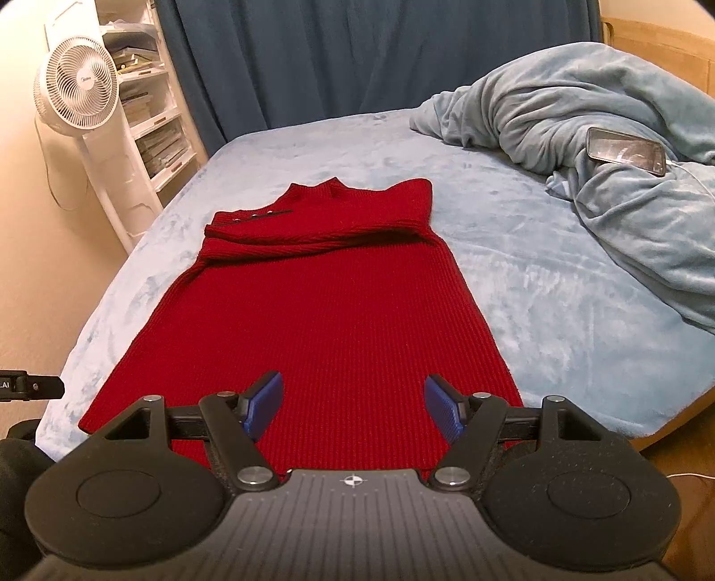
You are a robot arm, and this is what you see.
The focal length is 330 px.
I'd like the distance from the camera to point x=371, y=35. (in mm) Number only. 1095
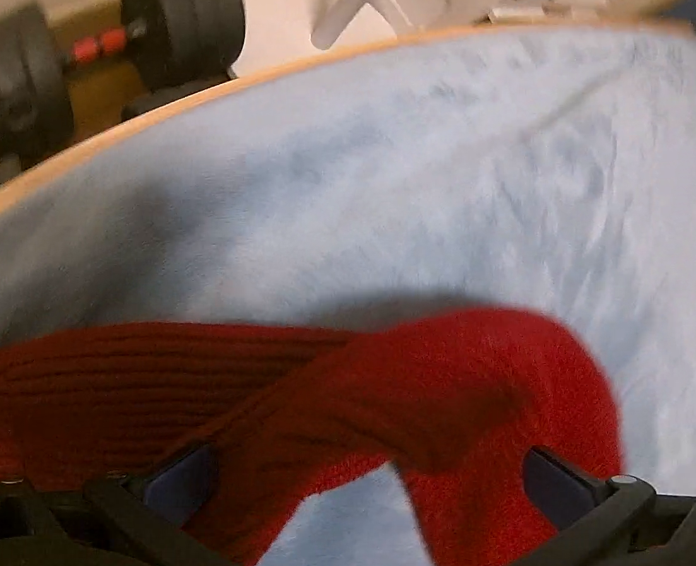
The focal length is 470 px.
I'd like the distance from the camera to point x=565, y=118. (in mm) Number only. 290
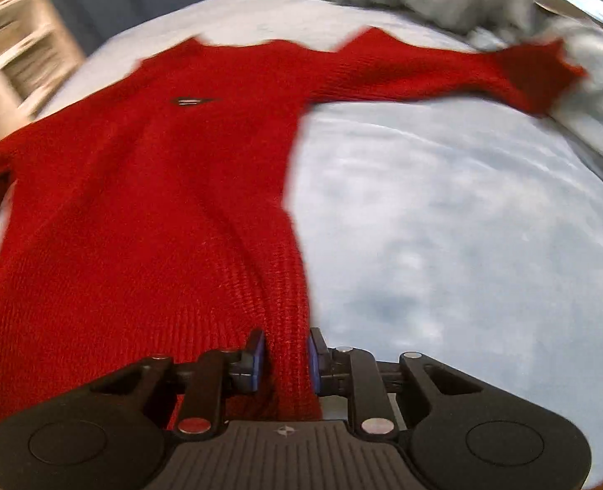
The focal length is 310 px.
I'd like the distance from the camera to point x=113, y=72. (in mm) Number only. 598
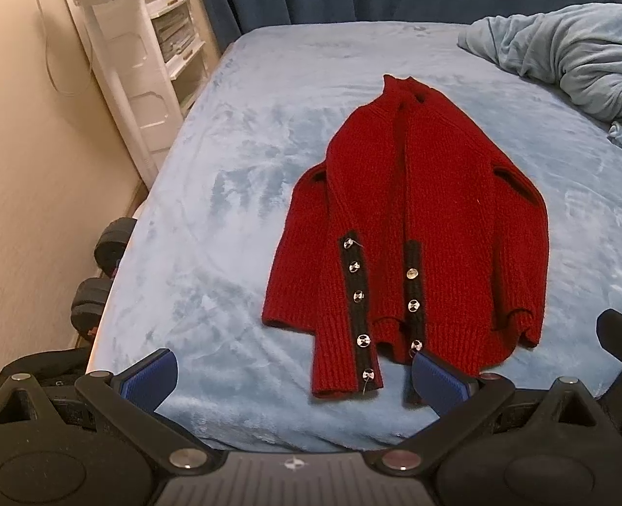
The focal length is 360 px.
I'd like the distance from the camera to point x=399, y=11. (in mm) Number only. 1235
